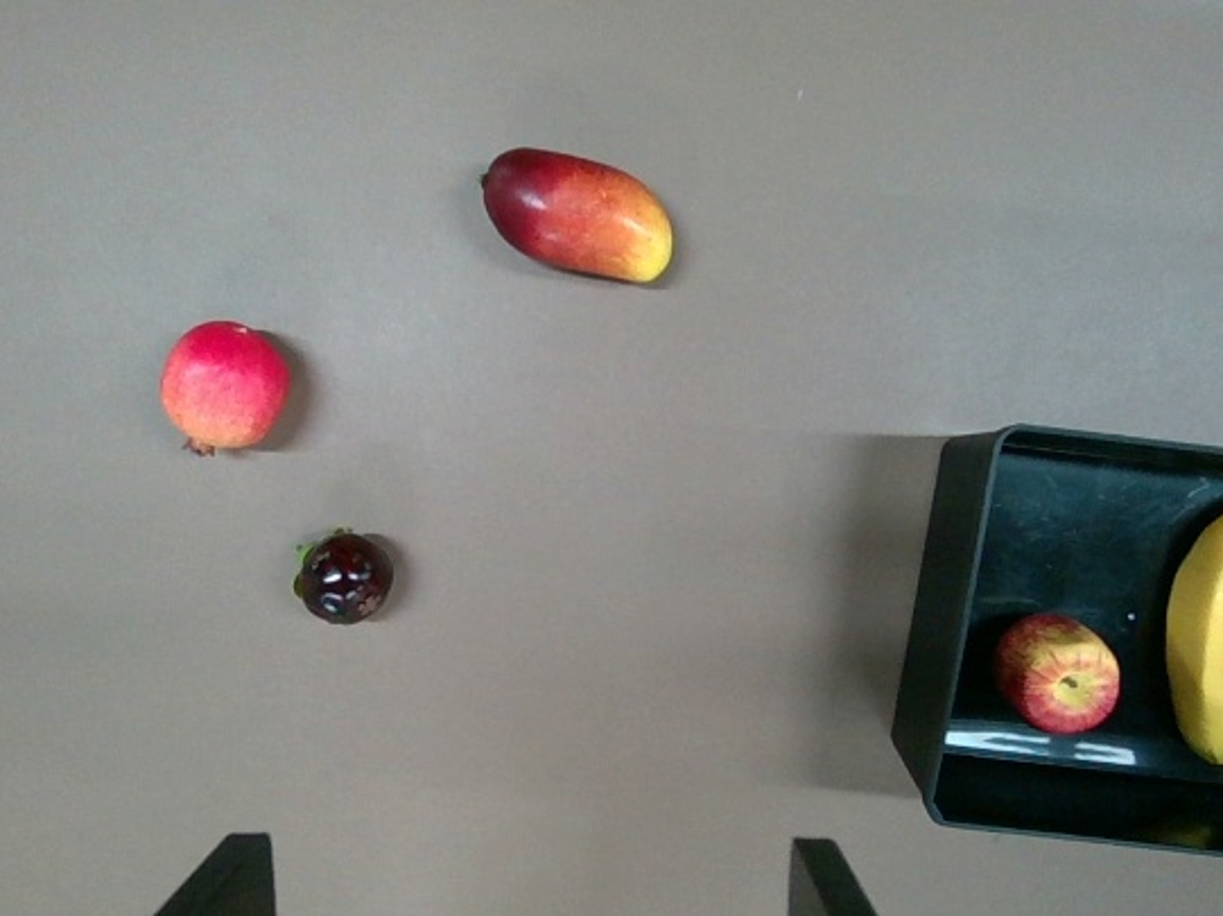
Which direction, right or left, would you tug the apple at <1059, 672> to get it farther from the middle of the image? Format: JSON
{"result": "right"}
If a pointer landed on the apple when it was meant for the mango-shaped fruit at <570, 213>, which direction would correct it, left or right? Format: JSON
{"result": "left"}
Would choosing the mango-shaped fruit at <570, 213> be an error if the request was for whichever of the mango-shaped fruit at <570, 213> and the dark fruit at <344, 577> is further right in the image? Format: JSON
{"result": "no"}
In a horizontally flipped, selfie-style version of this photo, is the pinkish-red fruit at <224, 378> on the right or left? Format: JSON
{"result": "right"}
